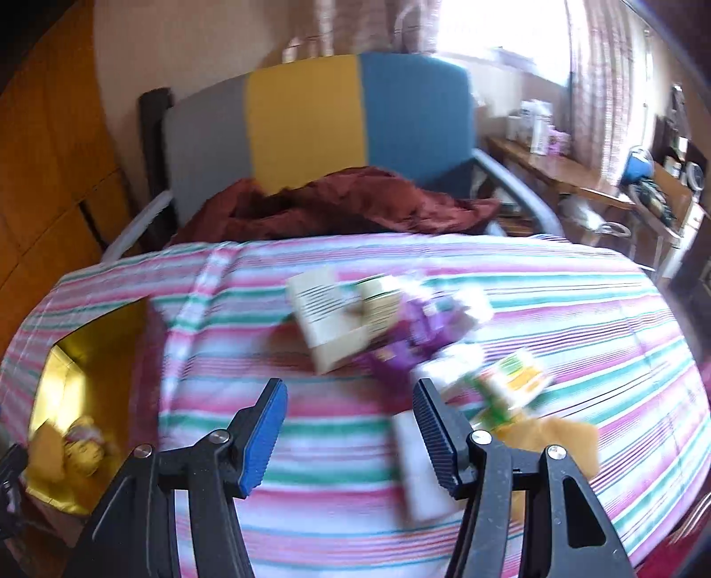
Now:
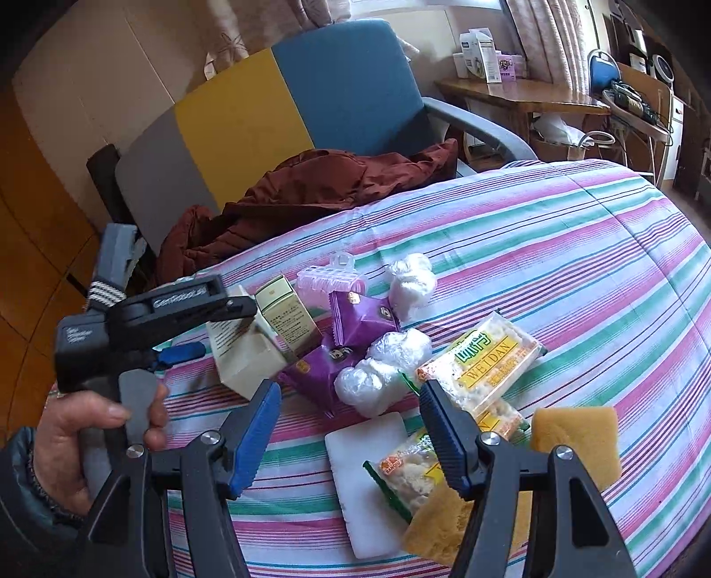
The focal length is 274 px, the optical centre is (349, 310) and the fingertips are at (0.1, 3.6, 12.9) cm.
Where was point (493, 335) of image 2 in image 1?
[524, 363]
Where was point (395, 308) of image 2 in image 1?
[454, 327]
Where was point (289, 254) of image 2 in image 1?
[356, 255]
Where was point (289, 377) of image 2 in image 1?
[369, 360]
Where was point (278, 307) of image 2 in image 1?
[383, 300]
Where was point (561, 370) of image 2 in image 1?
[564, 398]
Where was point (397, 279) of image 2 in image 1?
[461, 306]
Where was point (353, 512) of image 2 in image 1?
[419, 480]
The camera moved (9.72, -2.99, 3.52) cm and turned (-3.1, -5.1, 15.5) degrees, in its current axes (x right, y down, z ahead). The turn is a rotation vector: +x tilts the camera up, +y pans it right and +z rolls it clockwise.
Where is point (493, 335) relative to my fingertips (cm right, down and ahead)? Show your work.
Same point in image 1: (524, 363)
Lens distortion: too large to triangulate
Depth ≈ 17.7 cm
Right of the camera ≈ 10.4 cm
Down from the camera ≈ 1.8 cm
Offset = (right, down, depth) − fingertips = (10.4, 1.8, 17.7) − (0.1, 3.6, 12.9) = (10.3, -1.8, 4.8) cm
Between the fingers? no
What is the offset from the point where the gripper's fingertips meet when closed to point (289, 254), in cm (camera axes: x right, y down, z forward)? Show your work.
Same point in image 1: (356, 255)
Lens distortion: small
Corrected for the turn = (356, 255) rotated by (3.1, 5.1, -15.5) degrees = (363, 236)
Shift in x = 363 − 289 = 74 px
Pixels from centre = 363 − 349 = 14 px
Depth = (focal length × move right − pixels from centre × move ahead) ÷ shift = (274 × 9.72 − 14 × 3.52) ÷ 74 = (2663.28 − 49.28) ÷ 74 = 2614 ÷ 74 = 35.3 cm
Right of the camera ≈ -7.9 cm
Down from the camera ≈ -7.5 cm
Offset = (right, down, depth) − fingertips = (-7.9, -7.5, 35.3) − (0.1, 3.6, 12.9) = (-8.0, -11.1, 22.4) cm
Between the fingers? no
